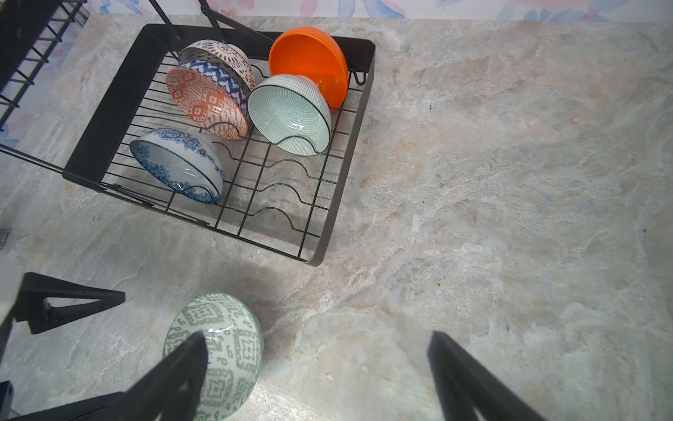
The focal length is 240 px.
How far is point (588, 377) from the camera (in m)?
0.24
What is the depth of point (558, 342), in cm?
24.9
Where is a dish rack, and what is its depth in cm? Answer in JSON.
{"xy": [277, 209], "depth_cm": 34.8}
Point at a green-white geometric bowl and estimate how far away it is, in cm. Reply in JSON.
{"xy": [216, 313], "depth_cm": 30.4}
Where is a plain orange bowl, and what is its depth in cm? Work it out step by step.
Location: (307, 53)
Edges: (275, 41), (348, 81)
Size in the image = sqrt((348 - 275)^2 + (81 - 41)^2) = 83 px
Physical size: about 10.2 cm
Depth = focal length * physical size / size in the image = 240 * 10.2 / 83 = 29.5 cm
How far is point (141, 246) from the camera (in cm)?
37.4
